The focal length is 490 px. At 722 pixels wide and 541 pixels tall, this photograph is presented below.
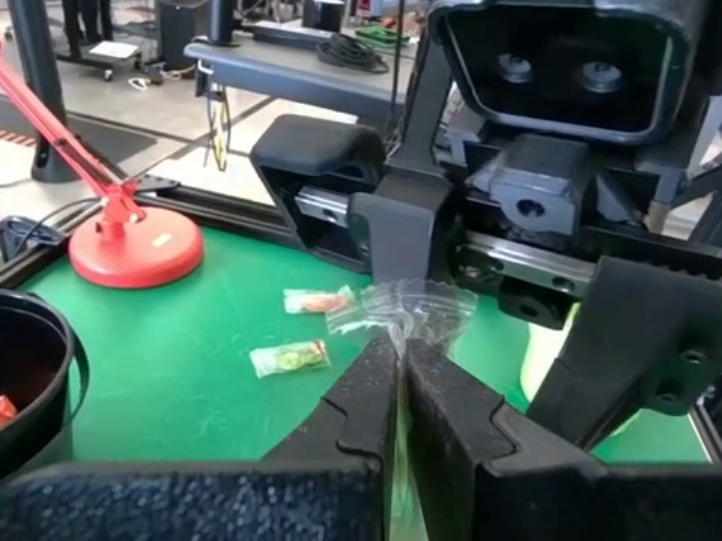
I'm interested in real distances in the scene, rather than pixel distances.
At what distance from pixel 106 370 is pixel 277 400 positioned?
0.517 ft

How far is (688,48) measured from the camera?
88 mm

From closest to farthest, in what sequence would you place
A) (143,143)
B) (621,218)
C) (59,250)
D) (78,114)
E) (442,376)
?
(442,376), (621,218), (59,250), (143,143), (78,114)

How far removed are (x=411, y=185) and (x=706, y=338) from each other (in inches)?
3.10

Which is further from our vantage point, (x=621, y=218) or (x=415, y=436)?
(x=621, y=218)

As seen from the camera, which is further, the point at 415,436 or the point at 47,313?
the point at 47,313

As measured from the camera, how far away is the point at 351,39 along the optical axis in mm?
1006

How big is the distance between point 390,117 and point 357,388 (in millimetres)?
811

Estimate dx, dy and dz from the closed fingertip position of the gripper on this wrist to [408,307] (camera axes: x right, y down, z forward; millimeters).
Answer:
(4, -10, 19)

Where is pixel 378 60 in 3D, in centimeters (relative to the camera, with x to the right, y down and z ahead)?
(3.4, -41.8, 97.2)

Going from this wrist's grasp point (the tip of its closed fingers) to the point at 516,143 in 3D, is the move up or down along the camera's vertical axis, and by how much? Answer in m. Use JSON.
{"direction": "up", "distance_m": 0.053}

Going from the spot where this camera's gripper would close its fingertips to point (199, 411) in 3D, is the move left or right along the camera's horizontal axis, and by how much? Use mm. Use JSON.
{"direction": "left", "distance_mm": 148}

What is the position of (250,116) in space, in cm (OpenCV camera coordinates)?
(-79.5, -110.4, 348.7)

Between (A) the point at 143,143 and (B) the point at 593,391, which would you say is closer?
(B) the point at 593,391

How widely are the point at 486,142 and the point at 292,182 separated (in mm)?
67

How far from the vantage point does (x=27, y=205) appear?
218.8cm

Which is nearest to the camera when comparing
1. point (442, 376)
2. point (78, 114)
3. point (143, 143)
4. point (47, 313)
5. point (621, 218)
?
point (442, 376)

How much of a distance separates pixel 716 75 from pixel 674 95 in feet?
0.051

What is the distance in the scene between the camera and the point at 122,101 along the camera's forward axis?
345.6cm

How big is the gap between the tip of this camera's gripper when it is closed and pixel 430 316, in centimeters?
2.4

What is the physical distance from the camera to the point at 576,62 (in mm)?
103

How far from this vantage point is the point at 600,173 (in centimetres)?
12.1

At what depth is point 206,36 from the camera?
0.963m

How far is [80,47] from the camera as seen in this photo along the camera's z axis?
375.5 centimetres

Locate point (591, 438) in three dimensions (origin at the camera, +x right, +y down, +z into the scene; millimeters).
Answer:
(51, 37, 108)

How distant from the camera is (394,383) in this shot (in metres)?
0.083

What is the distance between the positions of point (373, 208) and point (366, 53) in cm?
93.2
